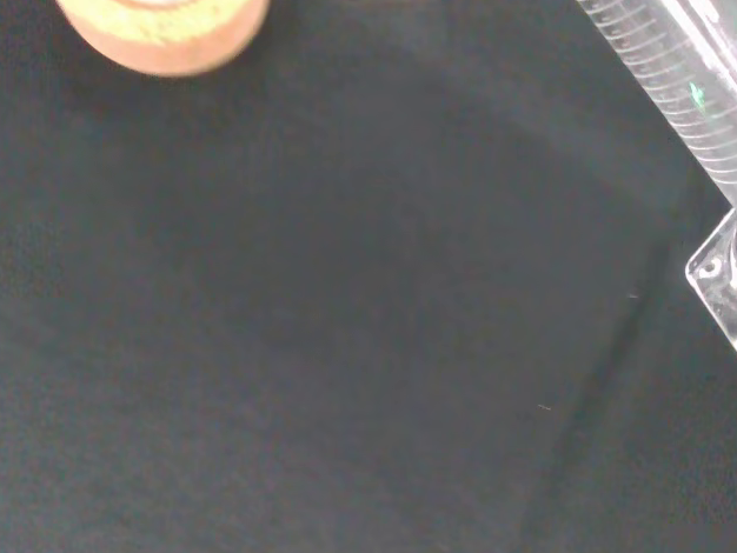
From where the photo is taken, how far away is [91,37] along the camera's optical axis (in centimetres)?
25.9

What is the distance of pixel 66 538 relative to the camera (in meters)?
0.257

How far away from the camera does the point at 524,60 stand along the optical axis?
297mm

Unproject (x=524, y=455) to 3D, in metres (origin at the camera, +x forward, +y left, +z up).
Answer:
(0.283, -0.061, -0.071)

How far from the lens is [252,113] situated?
0.916 ft

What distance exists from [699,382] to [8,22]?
0.992 feet

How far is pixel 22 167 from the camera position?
0.265 m

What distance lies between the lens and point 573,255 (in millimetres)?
294

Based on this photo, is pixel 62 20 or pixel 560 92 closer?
pixel 62 20

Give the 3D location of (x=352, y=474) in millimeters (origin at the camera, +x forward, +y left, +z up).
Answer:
(273, 6, -75)

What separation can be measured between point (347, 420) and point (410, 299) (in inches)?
2.08

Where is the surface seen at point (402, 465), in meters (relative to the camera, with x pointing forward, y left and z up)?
(0.276, -0.013, -0.073)

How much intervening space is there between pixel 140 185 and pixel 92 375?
2.85 inches

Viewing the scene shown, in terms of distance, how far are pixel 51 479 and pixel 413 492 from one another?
13.2cm

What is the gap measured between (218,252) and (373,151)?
0.239 feet

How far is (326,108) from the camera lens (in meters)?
0.284

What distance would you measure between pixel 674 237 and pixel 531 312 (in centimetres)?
7.0

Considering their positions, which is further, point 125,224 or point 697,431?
point 697,431

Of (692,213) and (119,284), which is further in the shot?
(692,213)

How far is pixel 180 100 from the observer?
0.275m

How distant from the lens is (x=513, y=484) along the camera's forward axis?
28.2cm
